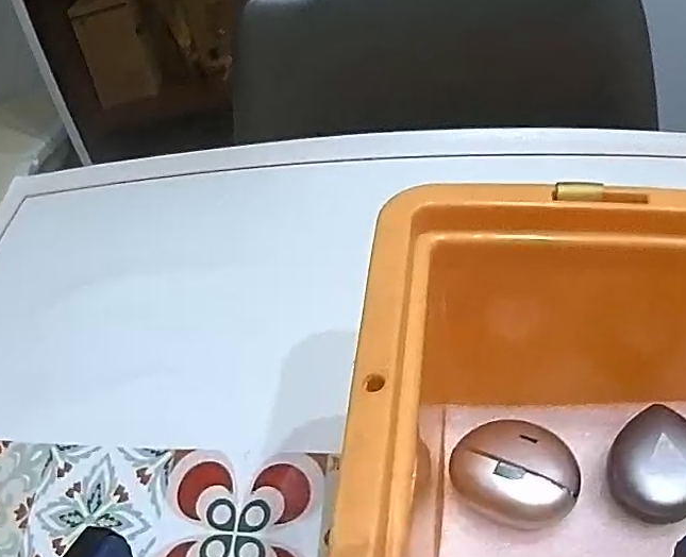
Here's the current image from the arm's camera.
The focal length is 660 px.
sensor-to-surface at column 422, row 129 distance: 23 inches
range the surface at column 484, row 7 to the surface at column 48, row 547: 21 inches
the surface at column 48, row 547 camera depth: 13 inches
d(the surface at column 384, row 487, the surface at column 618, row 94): 19 inches
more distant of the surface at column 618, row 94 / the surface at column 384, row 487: The surface at column 618, row 94
